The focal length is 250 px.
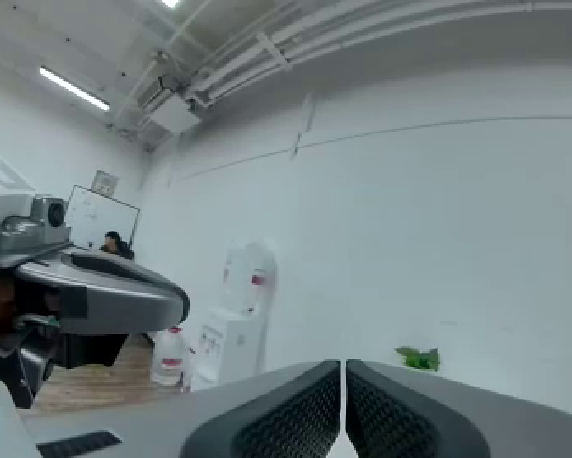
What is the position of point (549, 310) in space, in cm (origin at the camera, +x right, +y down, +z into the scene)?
(98.8, 32.6, 59.2)

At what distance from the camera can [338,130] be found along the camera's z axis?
1.69 meters

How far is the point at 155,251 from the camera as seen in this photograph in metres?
3.21

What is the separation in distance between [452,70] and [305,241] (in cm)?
148.3

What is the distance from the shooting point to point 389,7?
114.9 centimetres

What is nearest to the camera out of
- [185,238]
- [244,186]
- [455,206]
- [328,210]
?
[455,206]

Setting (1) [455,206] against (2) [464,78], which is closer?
(1) [455,206]

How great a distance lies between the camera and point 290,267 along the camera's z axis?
1.58 metres

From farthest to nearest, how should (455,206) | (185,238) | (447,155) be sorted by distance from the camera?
(185,238), (447,155), (455,206)

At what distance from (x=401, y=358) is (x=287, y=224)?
1.10 m

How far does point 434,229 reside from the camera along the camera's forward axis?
1.03 meters

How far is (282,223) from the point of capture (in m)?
1.76

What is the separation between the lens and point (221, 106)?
3.41m

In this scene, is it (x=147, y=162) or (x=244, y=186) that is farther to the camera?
(x=147, y=162)

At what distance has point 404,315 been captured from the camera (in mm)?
1015

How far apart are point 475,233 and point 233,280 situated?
1.37 meters

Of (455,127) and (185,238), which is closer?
(455,127)

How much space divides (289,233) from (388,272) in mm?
748

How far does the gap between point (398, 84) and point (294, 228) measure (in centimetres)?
123.0

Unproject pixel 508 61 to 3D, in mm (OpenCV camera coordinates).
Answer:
(1274, -1066, 960)

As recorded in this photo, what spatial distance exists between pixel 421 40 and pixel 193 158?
2916mm

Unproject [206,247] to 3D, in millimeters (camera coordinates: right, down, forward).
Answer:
(-726, 170, 2338)

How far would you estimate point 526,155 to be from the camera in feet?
2.62
